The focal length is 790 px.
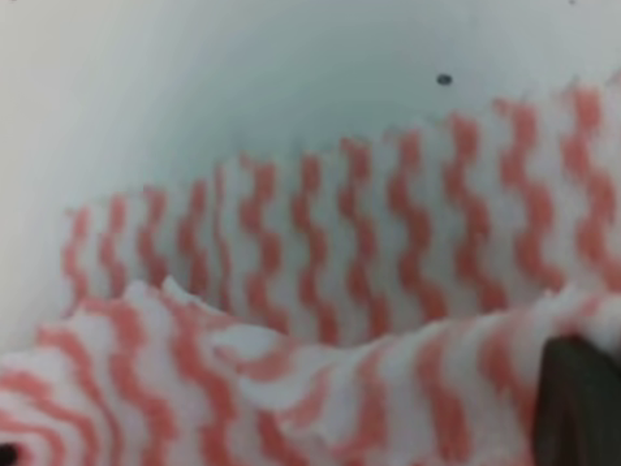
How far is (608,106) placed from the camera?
0.636ft

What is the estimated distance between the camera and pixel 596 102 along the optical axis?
0.640ft

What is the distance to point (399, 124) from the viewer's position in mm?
214

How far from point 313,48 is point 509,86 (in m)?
0.06

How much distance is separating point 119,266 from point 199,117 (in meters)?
0.05

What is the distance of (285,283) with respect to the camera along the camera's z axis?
213mm

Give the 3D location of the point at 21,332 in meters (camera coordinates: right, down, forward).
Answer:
(-0.090, 0.031, 0.246)

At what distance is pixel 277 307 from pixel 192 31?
0.10 metres

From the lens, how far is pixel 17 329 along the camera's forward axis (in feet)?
0.81

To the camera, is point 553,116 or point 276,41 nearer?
point 553,116

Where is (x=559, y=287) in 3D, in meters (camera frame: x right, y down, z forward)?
(0.058, 0.013, 0.185)

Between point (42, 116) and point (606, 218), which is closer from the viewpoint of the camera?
point (606, 218)

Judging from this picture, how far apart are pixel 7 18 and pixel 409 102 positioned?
161 mm

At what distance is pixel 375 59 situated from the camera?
22.3 cm

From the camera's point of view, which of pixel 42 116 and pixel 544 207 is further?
pixel 42 116

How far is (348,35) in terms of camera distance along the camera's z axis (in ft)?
0.75

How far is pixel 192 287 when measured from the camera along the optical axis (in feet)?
0.73

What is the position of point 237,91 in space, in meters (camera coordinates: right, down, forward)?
(-0.022, -0.043, 0.239)

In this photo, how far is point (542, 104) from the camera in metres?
0.20

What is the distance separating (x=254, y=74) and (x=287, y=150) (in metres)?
0.03

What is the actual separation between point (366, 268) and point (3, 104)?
0.498 feet
